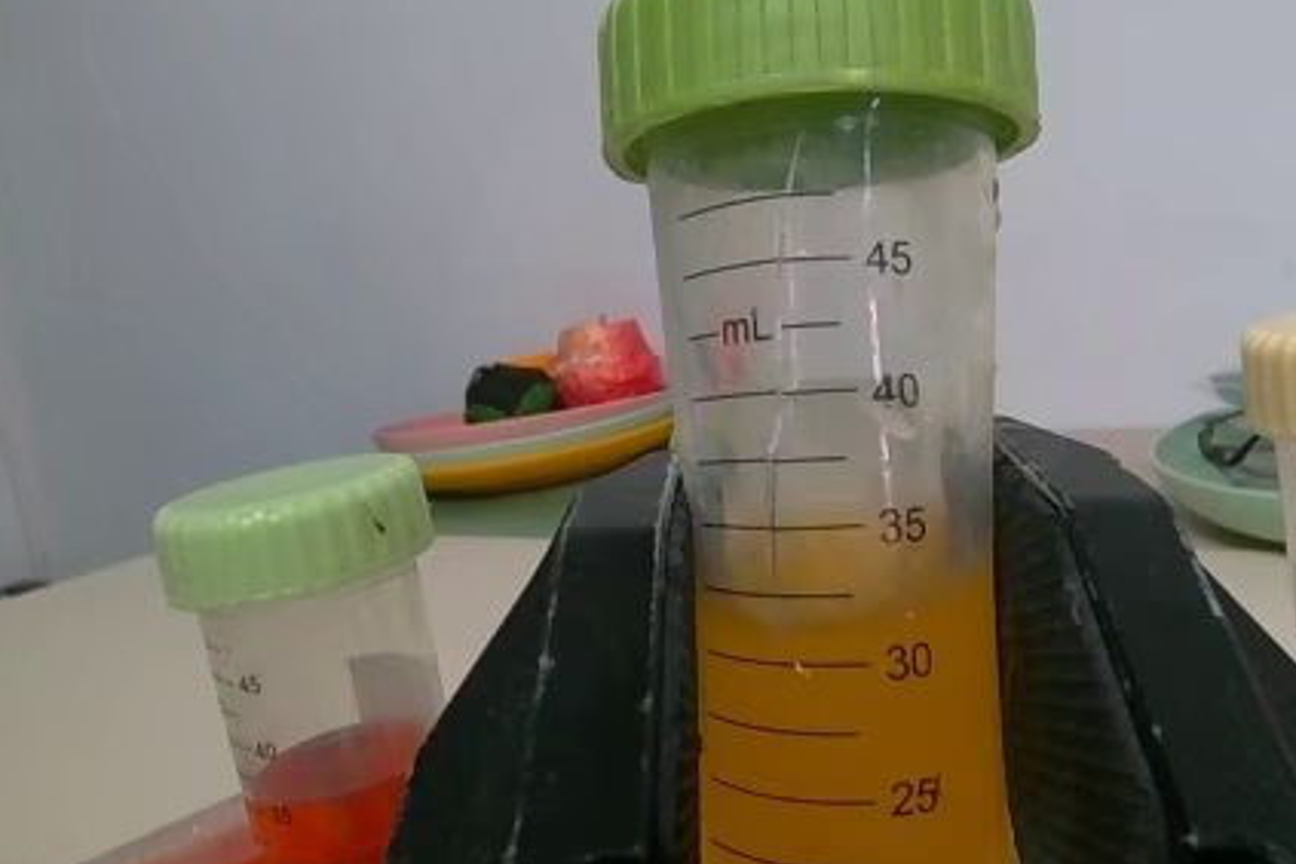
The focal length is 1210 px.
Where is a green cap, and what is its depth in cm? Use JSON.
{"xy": [798, 13], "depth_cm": 7.6}
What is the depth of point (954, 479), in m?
0.085
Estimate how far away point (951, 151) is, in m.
0.082
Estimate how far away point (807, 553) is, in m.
0.084
